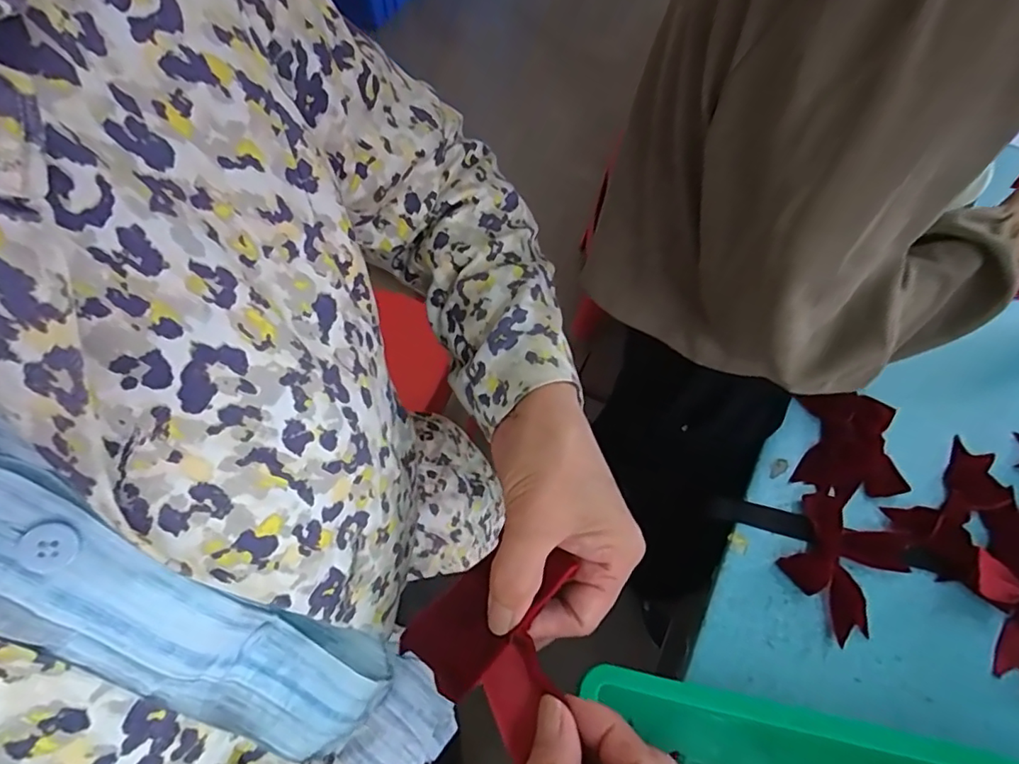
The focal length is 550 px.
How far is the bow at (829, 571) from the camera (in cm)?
54.5
